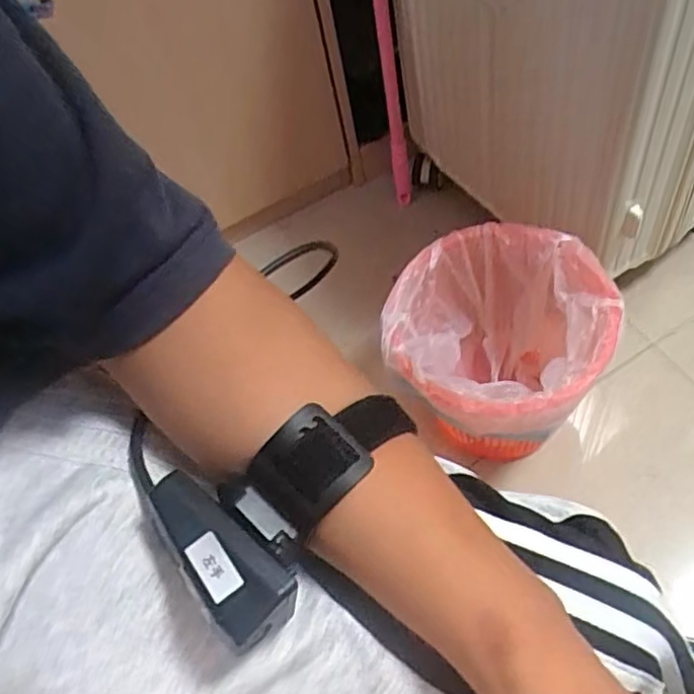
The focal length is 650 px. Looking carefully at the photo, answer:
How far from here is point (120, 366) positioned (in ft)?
0.941

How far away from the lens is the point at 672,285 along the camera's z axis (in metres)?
0.914

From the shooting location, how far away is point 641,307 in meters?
0.894

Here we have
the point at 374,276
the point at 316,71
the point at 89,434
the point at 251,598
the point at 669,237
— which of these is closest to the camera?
the point at 251,598

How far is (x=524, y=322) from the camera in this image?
823 mm

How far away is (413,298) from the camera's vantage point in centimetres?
74.7

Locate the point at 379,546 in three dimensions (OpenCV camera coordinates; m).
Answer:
(0.012, 0.073, 0.235)

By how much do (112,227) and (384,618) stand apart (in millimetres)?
184

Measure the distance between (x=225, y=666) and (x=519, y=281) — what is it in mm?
626

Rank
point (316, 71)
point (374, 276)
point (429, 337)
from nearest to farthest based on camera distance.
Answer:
point (429, 337) → point (316, 71) → point (374, 276)

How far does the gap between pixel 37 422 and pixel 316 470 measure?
5.58 inches

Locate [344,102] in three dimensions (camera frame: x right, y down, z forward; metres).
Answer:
(-0.002, -0.390, 1.069)

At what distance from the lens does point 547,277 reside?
0.763 metres

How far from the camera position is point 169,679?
0.268 m

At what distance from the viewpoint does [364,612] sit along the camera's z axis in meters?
0.262

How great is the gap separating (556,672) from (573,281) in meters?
0.573

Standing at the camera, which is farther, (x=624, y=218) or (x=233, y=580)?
(x=624, y=218)

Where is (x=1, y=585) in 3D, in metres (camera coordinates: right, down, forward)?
(-0.136, 0.094, 0.260)

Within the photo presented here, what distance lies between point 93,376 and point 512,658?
0.241m

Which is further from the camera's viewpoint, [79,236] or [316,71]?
[316,71]

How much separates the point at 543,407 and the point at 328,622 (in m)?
0.420

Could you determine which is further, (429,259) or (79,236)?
(429,259)

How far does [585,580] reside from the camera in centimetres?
27.9
